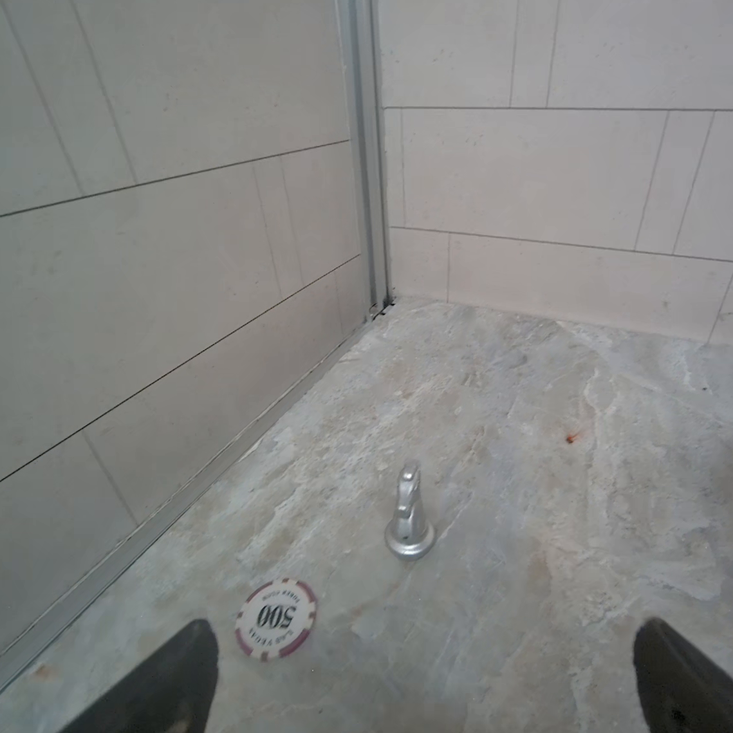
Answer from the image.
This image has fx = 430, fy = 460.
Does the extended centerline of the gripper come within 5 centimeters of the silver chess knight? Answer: no
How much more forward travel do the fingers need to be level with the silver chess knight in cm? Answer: 12.2 centimeters
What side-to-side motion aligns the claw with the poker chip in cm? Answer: left by 7.5 centimeters
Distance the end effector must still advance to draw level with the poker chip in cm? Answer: 9.1 centimeters
